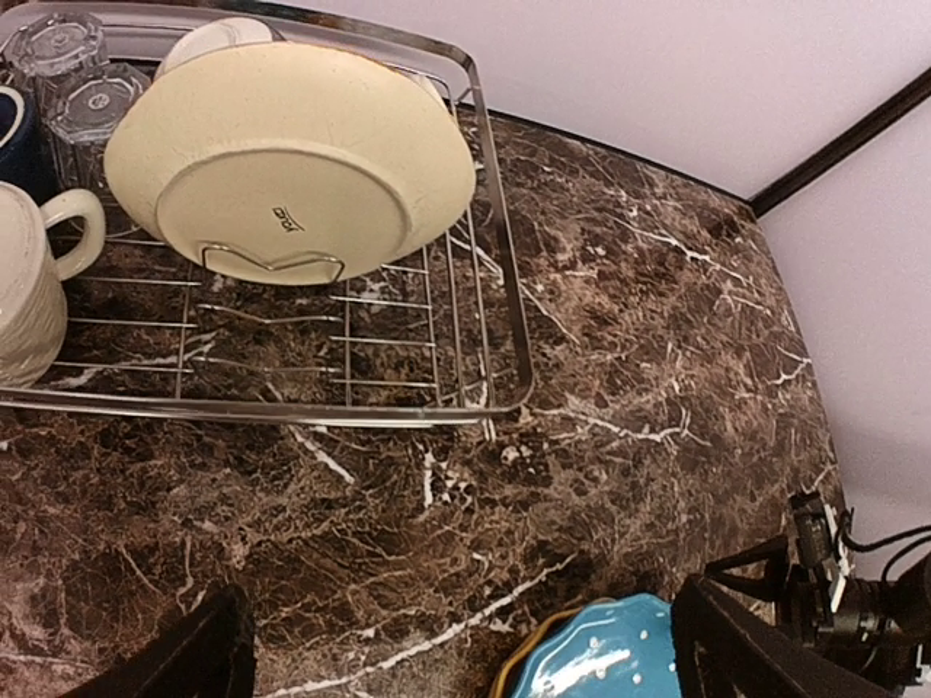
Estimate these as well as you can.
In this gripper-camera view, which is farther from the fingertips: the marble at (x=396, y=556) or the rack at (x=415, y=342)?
The rack.

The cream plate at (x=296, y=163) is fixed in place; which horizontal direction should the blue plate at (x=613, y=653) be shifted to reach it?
Left.

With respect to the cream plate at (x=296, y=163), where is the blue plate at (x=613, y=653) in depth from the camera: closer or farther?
Farther.

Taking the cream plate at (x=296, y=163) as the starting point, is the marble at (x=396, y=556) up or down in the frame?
Down.

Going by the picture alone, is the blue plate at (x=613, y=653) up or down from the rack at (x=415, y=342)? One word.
Down.

